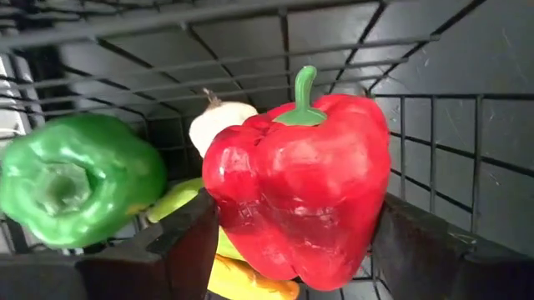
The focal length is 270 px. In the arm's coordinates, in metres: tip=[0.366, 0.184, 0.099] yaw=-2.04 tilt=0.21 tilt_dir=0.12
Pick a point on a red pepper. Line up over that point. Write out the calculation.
Red pepper: at (294, 187)
Spot straight below the gripper: (294, 199)
Offset right in the image ~ 0.001 m
Offset up in the image ~ 0.014 m
Image right, in the arm's axes = (cos(yaw), sin(yaw)) = (cos(-2.04), sin(-2.04)) = (-0.452, -0.892)
Image up, in the arm's axes = (-sin(yaw), cos(yaw)) = (0.892, -0.452)
Move = offset right * image right + offset up * image up = 0.001 * (-0.452, -0.892) + 0.014 * (0.892, -0.452) = (0.012, -0.007) m
Target = tip + move = (0.366, 0.184) + (0.012, -0.007) = (0.378, 0.177) m
Length of the move = sqrt(0.012**2 + (-0.007)**2) = 0.014 m
Lined up before the move (within 0.02 m)? 0.014 < 0.02, so yes
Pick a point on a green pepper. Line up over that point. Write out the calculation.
Green pepper: at (76, 178)
Spot straight below the gripper: (294, 199)
Offset right in the image ~ -0.116 m
Offset up in the image ~ 0.001 m
Image right, in the arm's axes = (cos(yaw), sin(yaw)) = (cos(-2.04), sin(-2.04)) = (-0.452, -0.892)
Image up, in the arm's axes = (-sin(yaw), cos(yaw)) = (0.892, -0.452)
Move = offset right * image right + offset up * image up = -0.116 * (-0.452, -0.892) + 0.001 * (0.892, -0.452) = (0.053, 0.103) m
Target = tip + move = (0.366, 0.184) + (0.053, 0.103) = (0.419, 0.287) m
Length of the move = sqrt(0.053**2 + 0.103**2) = 0.116 m
Lined up before the move (within 0.02 m)? 0.116 >= 0.02, so no
